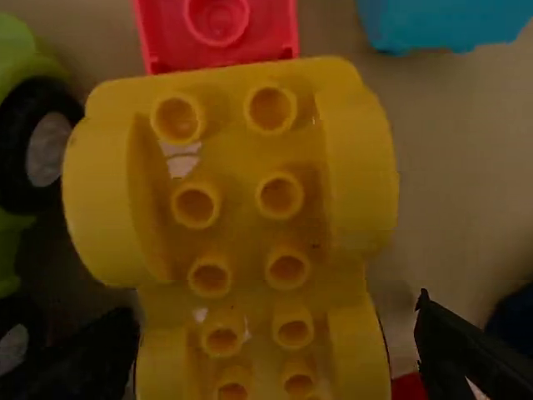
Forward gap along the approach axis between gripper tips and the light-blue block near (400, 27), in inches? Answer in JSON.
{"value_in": 0.3}
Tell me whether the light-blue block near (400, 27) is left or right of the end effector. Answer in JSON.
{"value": "right"}
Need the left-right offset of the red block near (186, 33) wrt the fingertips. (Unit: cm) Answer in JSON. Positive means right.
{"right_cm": -1.9}
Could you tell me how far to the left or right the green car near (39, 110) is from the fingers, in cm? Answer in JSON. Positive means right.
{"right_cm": -4.7}
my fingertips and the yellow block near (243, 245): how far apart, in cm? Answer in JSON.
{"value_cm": 4.1}
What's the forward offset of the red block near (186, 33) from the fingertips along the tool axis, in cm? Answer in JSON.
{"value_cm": 0.6}
